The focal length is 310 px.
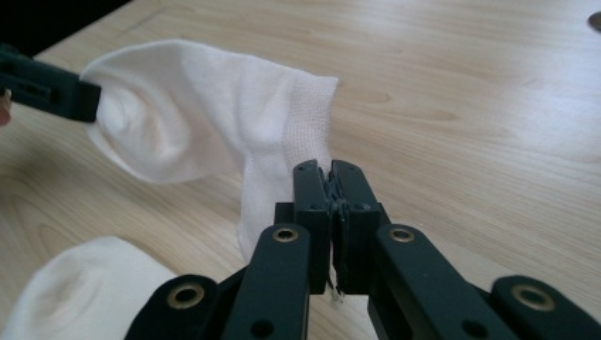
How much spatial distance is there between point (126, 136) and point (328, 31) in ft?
0.74

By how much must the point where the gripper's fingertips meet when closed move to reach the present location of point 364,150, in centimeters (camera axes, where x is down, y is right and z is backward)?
(-2.2, 3.6, -10.0)

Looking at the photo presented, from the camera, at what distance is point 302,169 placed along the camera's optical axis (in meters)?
0.10

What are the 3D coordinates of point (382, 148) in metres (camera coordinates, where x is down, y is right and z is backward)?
(-0.016, 0.057, -0.212)

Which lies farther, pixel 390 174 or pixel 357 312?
pixel 390 174

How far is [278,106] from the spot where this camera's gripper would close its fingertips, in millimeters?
38

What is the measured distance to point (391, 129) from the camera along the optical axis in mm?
221

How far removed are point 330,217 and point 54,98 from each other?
16.8 cm

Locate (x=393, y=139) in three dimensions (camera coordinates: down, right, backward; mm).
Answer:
(-22, 66, -214)

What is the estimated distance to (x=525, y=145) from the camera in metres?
0.20

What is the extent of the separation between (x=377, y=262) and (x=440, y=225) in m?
0.12

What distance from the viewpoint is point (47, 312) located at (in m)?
0.18

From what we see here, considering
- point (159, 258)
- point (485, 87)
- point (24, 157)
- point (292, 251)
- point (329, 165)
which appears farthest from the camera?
point (24, 157)

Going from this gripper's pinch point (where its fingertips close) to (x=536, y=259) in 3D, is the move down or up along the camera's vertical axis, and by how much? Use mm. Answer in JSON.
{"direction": "down", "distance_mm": 37}

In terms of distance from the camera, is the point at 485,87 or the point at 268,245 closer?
the point at 268,245

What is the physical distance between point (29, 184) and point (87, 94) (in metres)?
0.14

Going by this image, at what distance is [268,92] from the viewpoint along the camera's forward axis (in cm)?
12.3

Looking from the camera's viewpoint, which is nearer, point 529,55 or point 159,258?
point 159,258

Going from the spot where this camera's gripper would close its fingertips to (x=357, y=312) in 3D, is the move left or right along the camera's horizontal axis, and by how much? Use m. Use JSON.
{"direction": "right", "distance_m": 0.020}

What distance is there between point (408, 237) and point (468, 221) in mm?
123

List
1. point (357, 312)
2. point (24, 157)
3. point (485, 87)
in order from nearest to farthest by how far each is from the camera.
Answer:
point (357, 312)
point (485, 87)
point (24, 157)

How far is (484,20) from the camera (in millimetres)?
284

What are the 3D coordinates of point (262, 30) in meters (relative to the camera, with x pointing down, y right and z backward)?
(-0.153, -0.040, -0.335)

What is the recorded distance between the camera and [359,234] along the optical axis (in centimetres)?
7.6

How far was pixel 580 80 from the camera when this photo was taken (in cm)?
22.1

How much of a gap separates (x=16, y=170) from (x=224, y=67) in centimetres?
24.0

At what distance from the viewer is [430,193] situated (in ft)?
0.61
